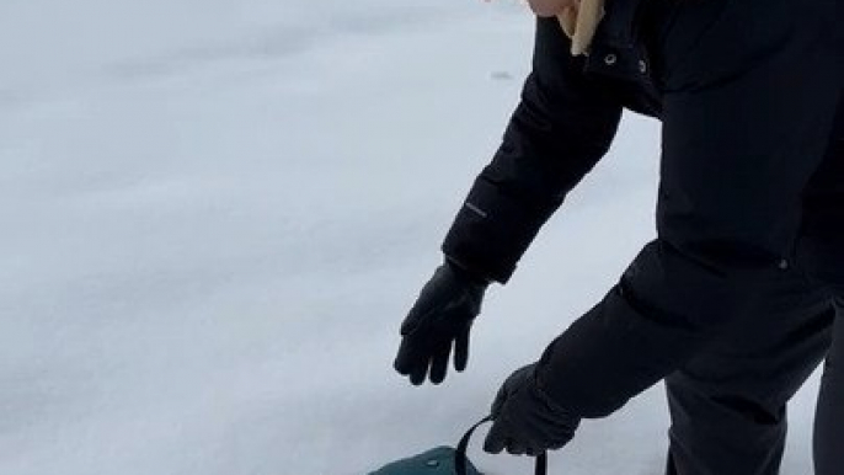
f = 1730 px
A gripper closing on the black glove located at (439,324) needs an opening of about 10 centimeters.
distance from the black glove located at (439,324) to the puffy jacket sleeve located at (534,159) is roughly 33 centimeters
